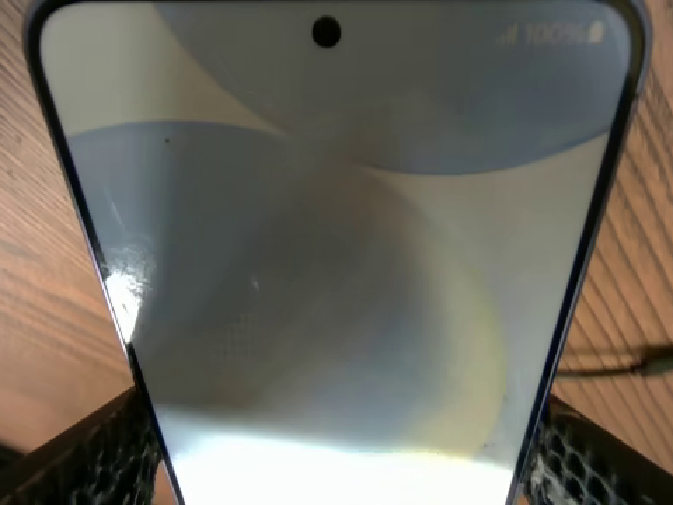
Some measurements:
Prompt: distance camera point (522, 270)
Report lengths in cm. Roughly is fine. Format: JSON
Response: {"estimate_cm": 6}

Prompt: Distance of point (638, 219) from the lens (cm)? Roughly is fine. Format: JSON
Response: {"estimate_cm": 16}

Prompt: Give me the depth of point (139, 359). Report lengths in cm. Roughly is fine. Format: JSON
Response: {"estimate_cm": 8}

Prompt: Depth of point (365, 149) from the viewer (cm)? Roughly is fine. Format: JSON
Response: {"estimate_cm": 6}

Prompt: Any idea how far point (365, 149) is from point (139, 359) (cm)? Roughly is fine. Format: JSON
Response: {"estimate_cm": 5}

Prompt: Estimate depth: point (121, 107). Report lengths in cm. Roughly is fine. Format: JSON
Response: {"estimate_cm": 6}

